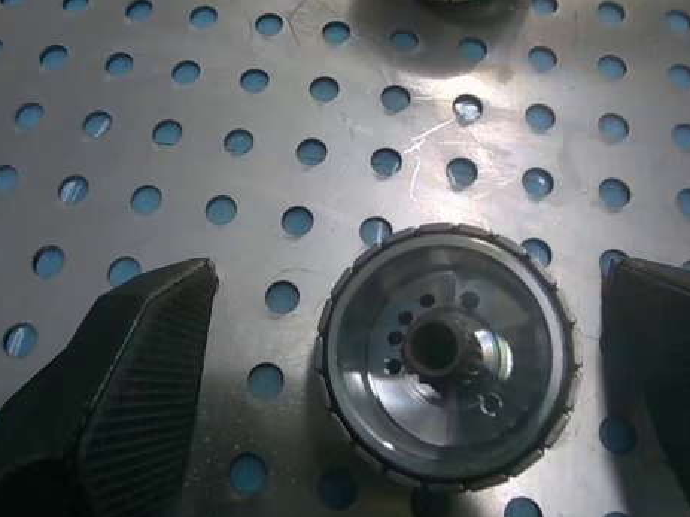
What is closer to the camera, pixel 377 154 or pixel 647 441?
pixel 647 441

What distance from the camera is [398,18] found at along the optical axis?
130mm

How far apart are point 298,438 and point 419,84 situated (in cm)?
7.5

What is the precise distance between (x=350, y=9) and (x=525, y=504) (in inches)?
4.20

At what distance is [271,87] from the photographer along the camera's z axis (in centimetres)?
12.4

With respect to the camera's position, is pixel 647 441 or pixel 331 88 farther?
pixel 331 88

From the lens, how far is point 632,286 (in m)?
0.09

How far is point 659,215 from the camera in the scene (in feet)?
0.36

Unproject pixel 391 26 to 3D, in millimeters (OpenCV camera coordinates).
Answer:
(10, -52, 129)

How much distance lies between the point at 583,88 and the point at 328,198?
59mm

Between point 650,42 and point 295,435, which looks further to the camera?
point 650,42

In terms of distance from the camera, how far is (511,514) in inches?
3.77

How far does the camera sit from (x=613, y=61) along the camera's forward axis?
12.3 centimetres

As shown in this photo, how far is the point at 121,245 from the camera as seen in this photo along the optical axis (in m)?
0.11

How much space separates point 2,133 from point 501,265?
0.347 feet

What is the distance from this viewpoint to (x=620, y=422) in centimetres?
9.9

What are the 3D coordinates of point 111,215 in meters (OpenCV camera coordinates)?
(-0.046, -0.009, 0.115)

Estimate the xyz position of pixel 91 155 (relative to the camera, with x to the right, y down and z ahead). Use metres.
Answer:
(-0.052, -0.021, 0.120)

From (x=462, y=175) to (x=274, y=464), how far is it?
0.211ft

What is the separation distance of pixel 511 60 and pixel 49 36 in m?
0.10

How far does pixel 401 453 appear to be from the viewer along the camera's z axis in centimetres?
8.3
